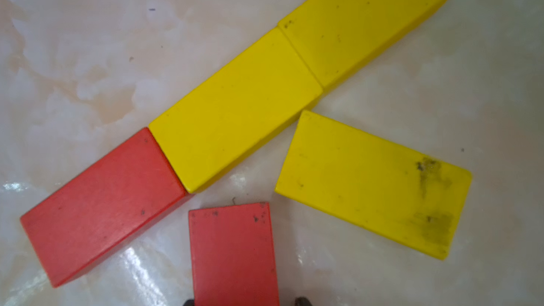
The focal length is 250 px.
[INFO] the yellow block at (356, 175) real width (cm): 3.1
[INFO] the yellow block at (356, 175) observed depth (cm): 9.3
